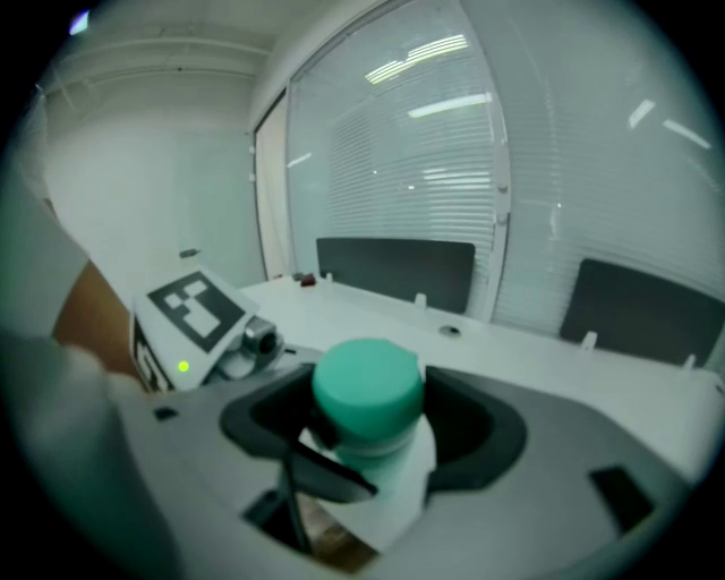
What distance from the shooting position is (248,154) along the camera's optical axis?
1.48 meters

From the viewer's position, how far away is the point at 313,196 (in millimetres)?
931

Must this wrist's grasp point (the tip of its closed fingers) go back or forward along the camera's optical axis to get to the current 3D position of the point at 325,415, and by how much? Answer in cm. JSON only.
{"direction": "back", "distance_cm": 4.0}

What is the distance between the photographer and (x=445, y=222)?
0.52 meters

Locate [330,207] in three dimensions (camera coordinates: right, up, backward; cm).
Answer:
(-18.9, 41.8, -86.1)

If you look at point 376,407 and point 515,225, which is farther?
point 515,225

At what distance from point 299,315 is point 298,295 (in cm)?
22.6

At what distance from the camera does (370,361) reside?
0.266 feet

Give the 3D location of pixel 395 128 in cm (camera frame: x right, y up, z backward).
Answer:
(11.9, 61.0, -51.9)

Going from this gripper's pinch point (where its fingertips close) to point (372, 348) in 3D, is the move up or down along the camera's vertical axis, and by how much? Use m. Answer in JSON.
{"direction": "up", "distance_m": 0.018}

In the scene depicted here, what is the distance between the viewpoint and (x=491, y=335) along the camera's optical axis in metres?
0.43

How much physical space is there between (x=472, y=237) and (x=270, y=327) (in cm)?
57.9

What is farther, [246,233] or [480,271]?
[246,233]

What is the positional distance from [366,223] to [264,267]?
1755 millimetres

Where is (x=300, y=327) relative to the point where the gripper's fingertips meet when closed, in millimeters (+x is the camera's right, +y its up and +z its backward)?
(-206, -87, -428)

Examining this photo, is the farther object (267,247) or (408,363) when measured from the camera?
(267,247)

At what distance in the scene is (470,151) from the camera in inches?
15.68

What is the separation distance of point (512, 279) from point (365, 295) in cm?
56.4

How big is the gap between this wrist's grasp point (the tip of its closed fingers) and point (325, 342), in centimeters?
38.2

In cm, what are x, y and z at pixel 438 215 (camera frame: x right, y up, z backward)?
(25.0, 23.7, -53.1)

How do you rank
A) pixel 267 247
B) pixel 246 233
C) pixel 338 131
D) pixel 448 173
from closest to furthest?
pixel 448 173 < pixel 338 131 < pixel 246 233 < pixel 267 247

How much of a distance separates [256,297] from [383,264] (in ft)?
2.19

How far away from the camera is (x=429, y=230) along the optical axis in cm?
56.5

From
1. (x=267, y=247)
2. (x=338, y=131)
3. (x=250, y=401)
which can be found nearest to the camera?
(x=250, y=401)

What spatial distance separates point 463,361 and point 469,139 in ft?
2.12

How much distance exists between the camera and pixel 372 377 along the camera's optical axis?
73mm

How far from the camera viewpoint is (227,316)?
3.78 inches
